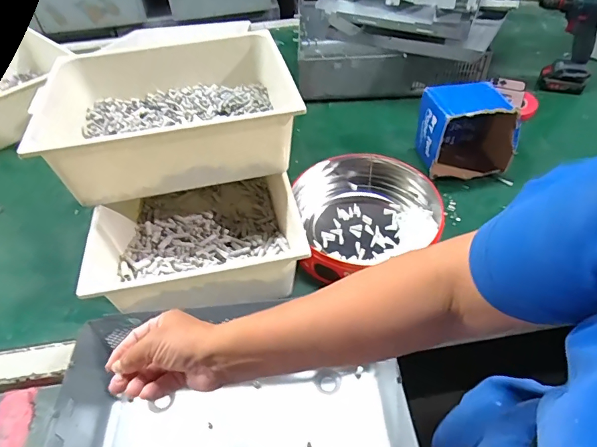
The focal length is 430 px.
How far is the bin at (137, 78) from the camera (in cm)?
66.2
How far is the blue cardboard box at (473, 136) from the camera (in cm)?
77.4
